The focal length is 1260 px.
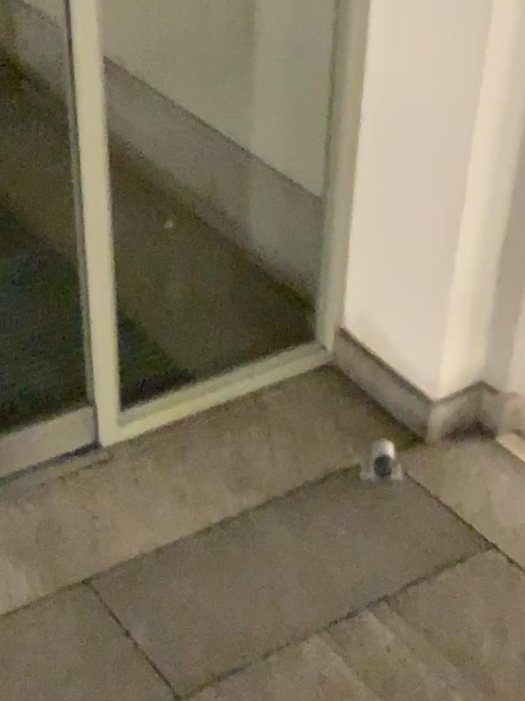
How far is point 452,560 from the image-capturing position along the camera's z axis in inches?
100

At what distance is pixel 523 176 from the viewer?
267cm

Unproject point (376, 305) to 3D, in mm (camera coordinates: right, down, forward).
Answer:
(259, -100, 2890)

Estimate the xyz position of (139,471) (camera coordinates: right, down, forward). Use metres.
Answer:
(-0.27, 0.26, 2.73)

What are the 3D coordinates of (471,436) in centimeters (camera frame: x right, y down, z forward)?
(47, 20, 288)

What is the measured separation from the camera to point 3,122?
4.25 meters

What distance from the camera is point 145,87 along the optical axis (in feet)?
12.7

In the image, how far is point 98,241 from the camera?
259cm

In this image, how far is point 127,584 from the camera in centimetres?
245

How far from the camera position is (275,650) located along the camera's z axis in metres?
2.33

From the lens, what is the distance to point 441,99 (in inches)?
102

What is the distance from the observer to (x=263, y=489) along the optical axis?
8.86 ft
